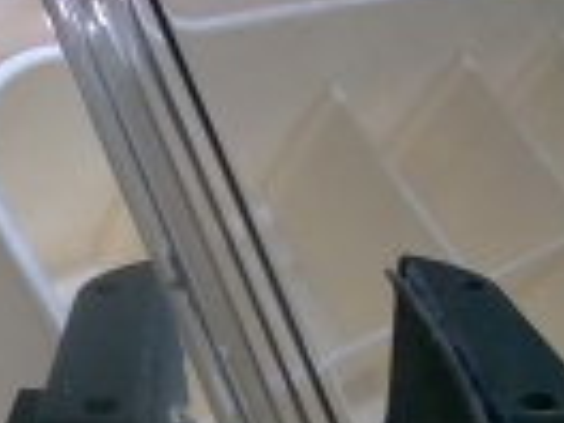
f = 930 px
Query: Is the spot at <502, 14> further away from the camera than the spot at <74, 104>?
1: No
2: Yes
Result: 2
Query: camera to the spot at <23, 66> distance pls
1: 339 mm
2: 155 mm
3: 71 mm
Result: 2
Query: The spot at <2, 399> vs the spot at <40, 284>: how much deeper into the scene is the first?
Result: 30 mm.
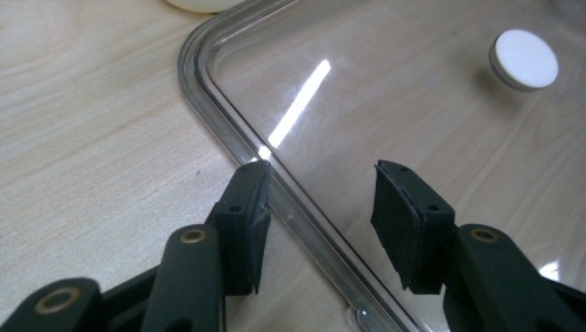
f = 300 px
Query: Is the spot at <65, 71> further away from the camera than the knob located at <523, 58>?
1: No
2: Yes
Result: 1
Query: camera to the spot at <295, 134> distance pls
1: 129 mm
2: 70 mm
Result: 1
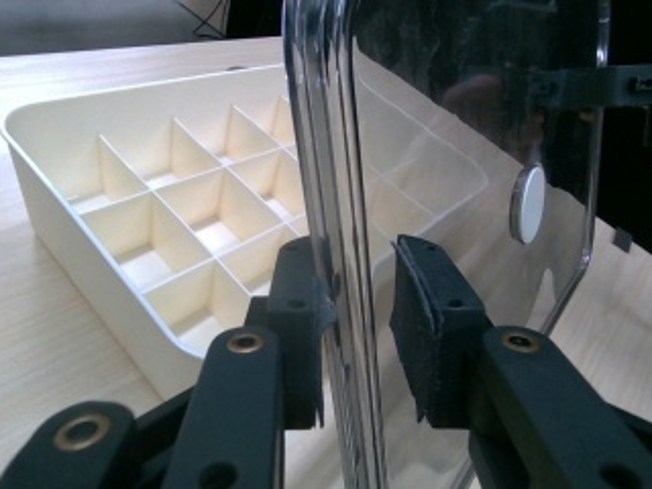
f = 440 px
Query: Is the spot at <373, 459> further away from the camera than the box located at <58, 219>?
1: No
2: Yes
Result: 1
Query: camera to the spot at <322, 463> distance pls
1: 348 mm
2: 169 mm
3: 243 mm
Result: 3
